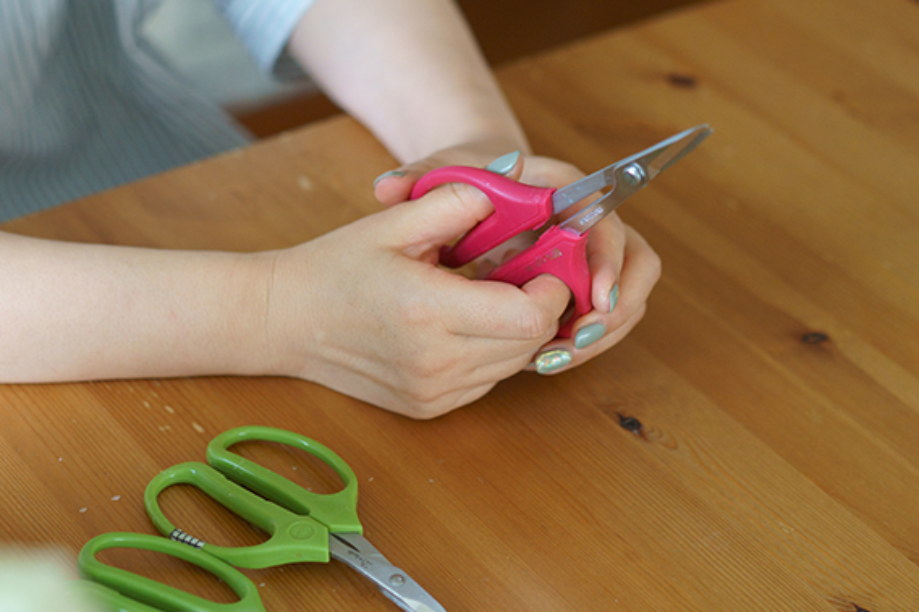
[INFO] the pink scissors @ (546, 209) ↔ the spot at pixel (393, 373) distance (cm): 10
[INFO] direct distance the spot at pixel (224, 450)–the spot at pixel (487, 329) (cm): 12
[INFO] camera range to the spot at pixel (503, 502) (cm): 78
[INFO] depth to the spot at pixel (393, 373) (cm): 80
